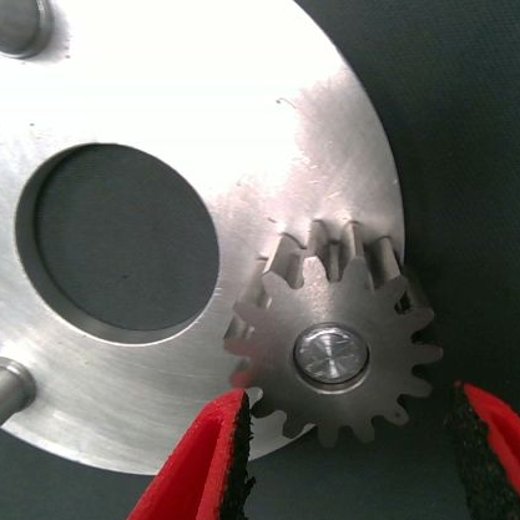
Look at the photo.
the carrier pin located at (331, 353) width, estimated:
14 millimeters
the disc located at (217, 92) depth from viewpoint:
100 millimeters
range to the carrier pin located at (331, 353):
92 millimeters
